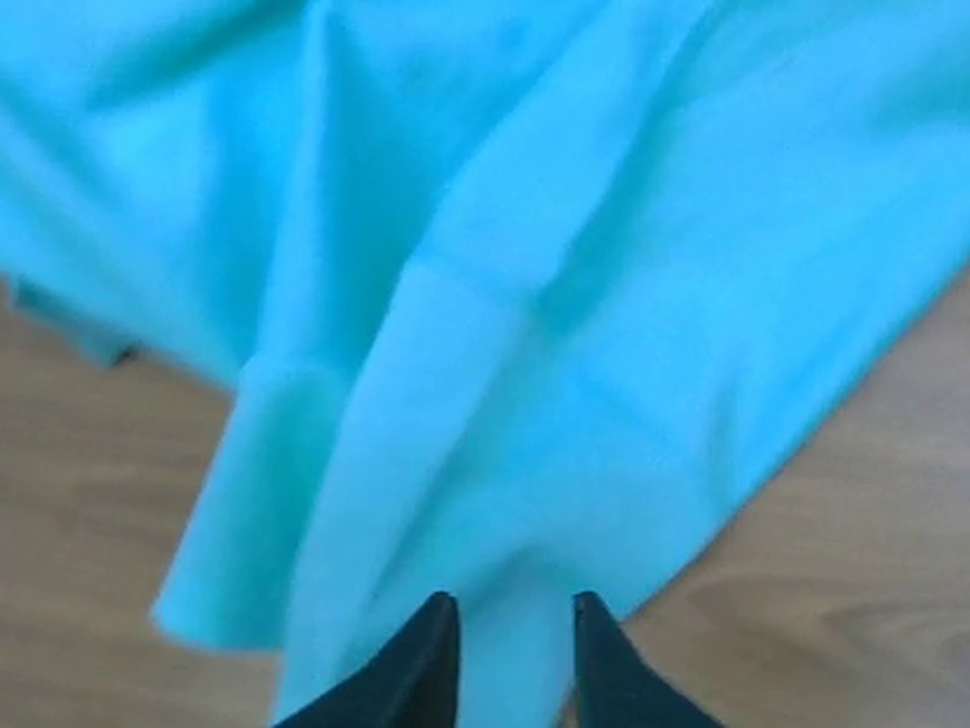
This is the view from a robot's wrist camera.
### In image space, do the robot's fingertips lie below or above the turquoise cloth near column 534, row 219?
below

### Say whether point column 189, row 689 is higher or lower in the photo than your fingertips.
lower

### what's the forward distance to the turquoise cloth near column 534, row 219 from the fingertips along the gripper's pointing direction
~119 millimeters

